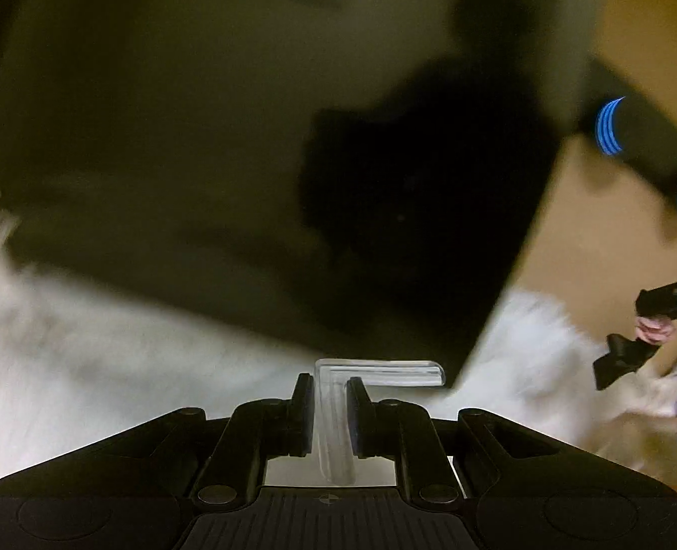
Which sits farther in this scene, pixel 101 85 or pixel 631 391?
pixel 631 391

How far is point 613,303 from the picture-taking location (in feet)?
1.222

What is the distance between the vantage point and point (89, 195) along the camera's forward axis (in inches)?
8.25

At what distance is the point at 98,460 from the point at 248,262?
0.175 metres

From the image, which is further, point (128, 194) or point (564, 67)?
point (128, 194)

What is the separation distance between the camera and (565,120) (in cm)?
18.1

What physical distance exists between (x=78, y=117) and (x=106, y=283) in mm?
121

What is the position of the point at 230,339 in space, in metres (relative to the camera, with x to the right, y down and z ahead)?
(-0.085, 0.051, 0.285)

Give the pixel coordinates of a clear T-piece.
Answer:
(376,373)

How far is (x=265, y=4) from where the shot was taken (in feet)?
0.522

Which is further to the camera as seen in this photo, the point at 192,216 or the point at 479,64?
the point at 192,216

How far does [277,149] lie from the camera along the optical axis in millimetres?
199

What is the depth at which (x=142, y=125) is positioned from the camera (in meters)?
0.191

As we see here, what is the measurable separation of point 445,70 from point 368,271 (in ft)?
0.414

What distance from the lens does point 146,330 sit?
0.267m

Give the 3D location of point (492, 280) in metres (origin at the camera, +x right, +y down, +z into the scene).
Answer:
(0.097, 0.002, 0.225)

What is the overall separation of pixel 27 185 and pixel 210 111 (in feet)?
0.527

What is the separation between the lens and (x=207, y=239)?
222mm
